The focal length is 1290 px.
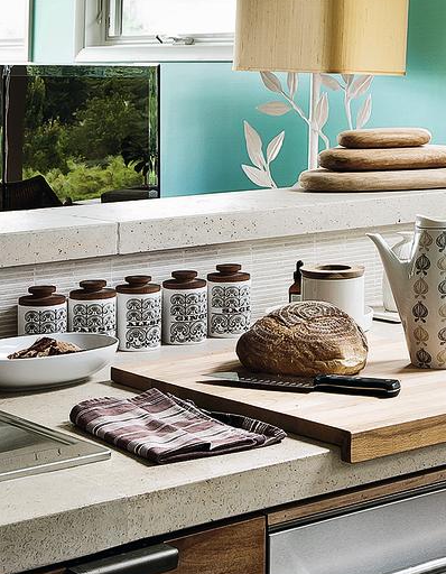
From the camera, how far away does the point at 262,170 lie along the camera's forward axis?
4144mm

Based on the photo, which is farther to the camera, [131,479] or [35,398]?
[35,398]

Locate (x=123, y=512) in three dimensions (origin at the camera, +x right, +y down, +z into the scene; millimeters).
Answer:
(-89, 202, 1174)

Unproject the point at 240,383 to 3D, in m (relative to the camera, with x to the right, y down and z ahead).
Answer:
(0.02, 0.11, 1.54)

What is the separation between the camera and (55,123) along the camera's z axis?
3889 millimetres

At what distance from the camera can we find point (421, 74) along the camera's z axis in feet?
12.9

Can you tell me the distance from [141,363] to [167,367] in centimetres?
5

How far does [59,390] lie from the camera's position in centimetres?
161

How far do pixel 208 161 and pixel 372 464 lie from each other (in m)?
3.38

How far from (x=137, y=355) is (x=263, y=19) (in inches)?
82.8

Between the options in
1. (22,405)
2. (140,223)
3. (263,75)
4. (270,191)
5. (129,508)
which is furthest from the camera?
(263,75)

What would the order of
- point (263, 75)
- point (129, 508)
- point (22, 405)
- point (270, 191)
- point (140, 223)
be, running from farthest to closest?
1. point (263, 75)
2. point (270, 191)
3. point (140, 223)
4. point (22, 405)
5. point (129, 508)

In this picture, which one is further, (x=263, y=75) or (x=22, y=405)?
(x=263, y=75)

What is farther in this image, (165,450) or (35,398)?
(35,398)

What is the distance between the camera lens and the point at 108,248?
1808 mm

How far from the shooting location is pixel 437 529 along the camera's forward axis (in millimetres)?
1436

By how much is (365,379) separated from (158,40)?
359 centimetres

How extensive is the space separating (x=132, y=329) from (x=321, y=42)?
1.95 meters

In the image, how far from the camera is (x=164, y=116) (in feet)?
15.9

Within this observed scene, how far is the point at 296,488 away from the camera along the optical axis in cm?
130

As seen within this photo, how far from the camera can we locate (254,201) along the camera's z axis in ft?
6.97

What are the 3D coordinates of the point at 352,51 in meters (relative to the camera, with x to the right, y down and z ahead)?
(0.36, -0.66, 3.55)

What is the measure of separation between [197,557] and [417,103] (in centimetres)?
290
